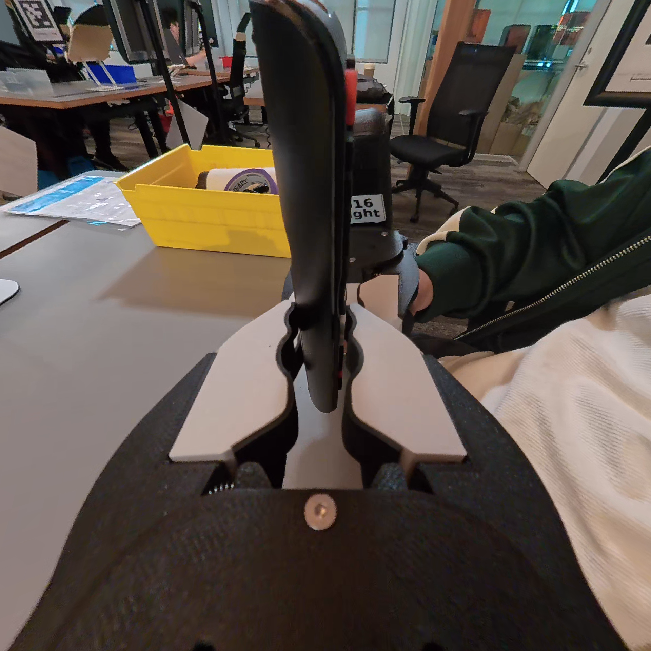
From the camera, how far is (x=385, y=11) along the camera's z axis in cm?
476.9

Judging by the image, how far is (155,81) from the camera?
8.154 ft

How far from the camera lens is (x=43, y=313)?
33.7 cm

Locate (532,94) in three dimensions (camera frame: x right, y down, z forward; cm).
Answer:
(244.7, -273.6, 323.3)

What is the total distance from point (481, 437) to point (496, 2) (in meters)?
6.093

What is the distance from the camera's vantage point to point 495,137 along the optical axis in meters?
3.502

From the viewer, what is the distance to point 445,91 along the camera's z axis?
207.2 centimetres

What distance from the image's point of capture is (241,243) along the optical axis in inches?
16.77

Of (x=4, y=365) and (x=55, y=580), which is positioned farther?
(x=4, y=365)

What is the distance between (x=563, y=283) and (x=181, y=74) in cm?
432.0

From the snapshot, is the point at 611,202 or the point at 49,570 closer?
the point at 49,570

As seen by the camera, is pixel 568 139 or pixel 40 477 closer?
pixel 40 477

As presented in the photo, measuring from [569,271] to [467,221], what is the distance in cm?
12.3

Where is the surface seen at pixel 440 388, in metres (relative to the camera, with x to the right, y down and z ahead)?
(0.034, 0.018, 0.081)

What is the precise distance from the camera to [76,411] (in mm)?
250

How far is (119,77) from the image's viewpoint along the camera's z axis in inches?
90.30
